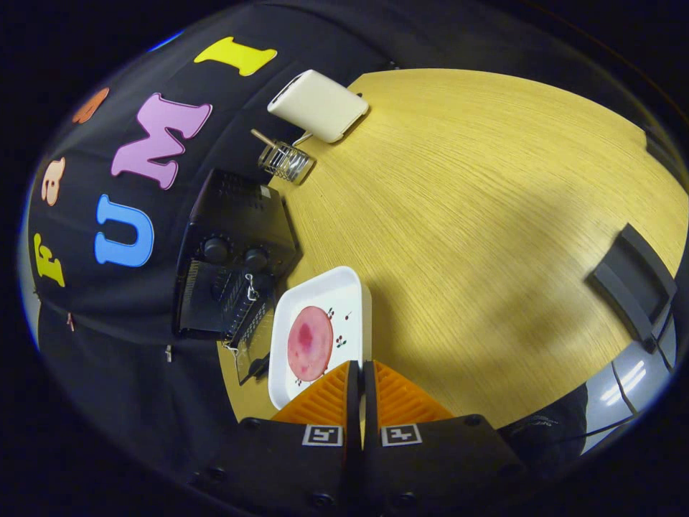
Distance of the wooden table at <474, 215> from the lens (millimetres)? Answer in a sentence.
Measured from the camera, the wooden table at <474, 215> is 193 millimetres away.
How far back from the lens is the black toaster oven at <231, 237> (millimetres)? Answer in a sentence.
The estimated depth of the black toaster oven at <231, 237> from the camera is 312 millimetres.
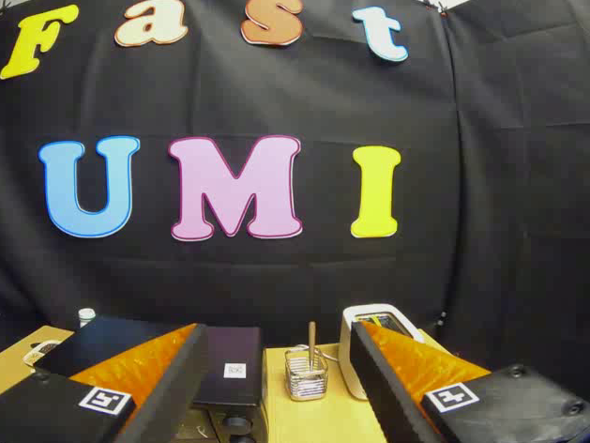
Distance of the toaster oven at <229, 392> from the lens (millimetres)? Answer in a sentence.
Measured from the camera, the toaster oven at <229, 392> is 318 millimetres away.
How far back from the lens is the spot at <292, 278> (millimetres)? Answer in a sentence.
The estimated depth of the spot at <292, 278> from the camera is 870 millimetres.
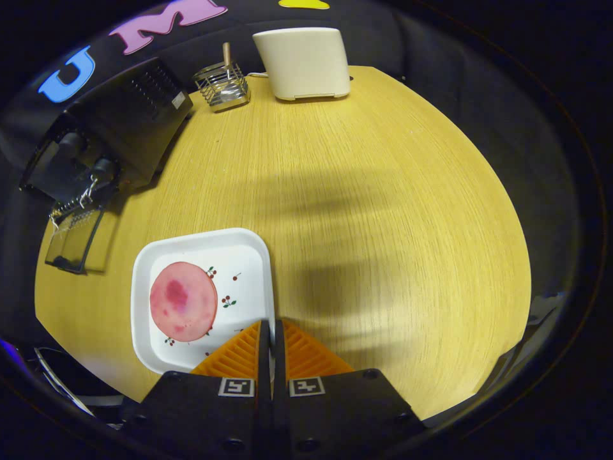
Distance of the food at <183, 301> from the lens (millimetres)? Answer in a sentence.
Measured from the camera, the food at <183, 301> is 159 millimetres away.
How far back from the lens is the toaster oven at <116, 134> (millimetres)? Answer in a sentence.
The estimated depth of the toaster oven at <116, 134> from the camera is 143 millimetres.
